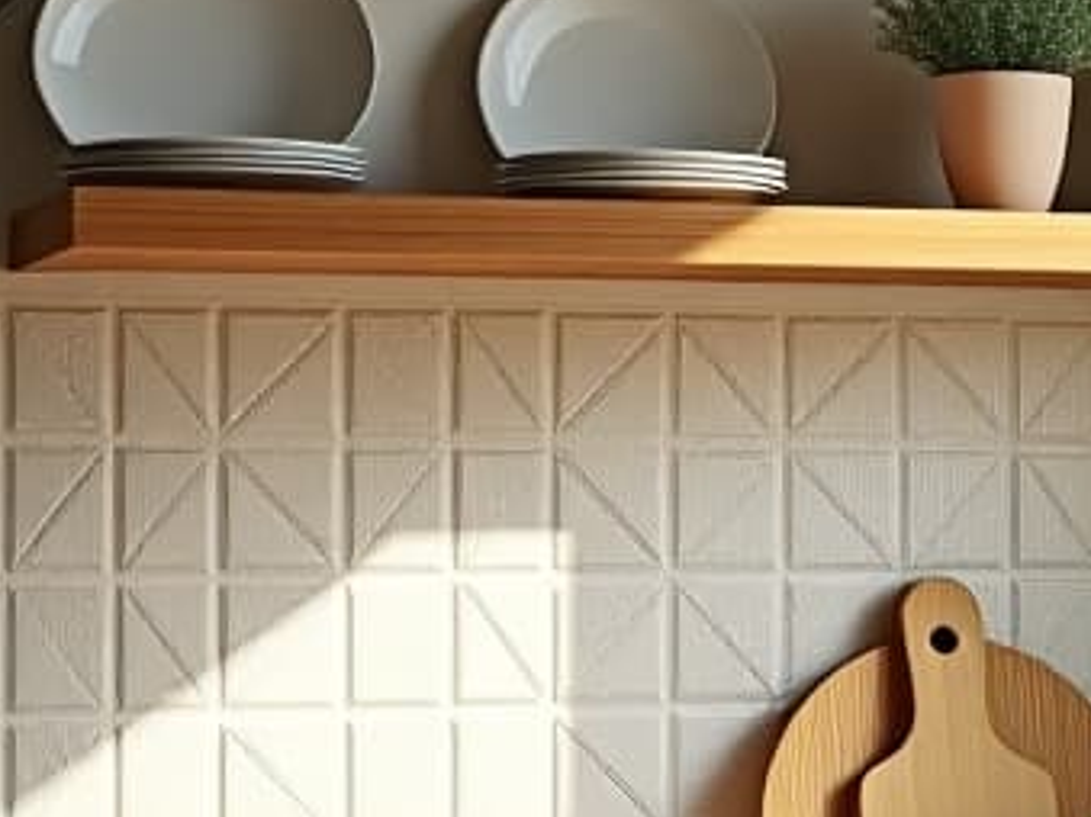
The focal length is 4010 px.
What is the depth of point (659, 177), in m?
3.072
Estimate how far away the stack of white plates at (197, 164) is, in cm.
296.7
